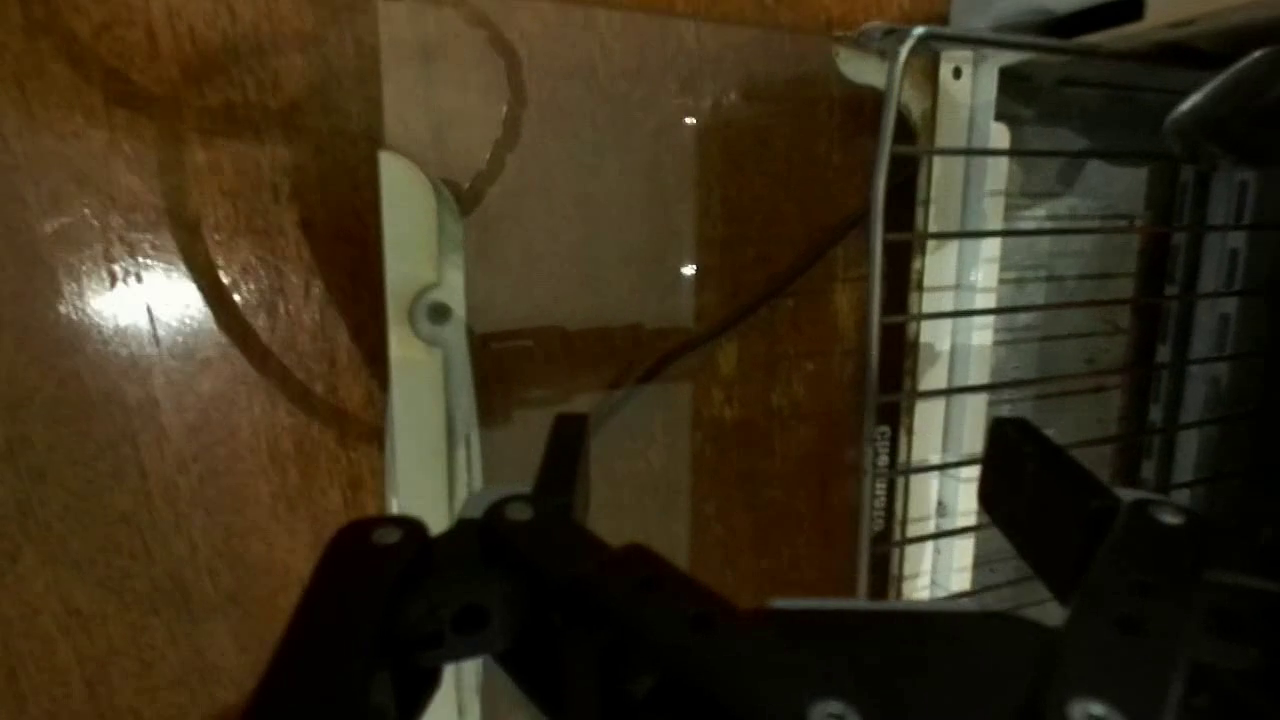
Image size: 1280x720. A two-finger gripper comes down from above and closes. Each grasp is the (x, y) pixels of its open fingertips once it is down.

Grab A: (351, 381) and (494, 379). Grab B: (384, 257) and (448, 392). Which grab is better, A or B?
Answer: A

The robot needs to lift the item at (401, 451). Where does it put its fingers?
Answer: [[337, 328], [492, 325]]

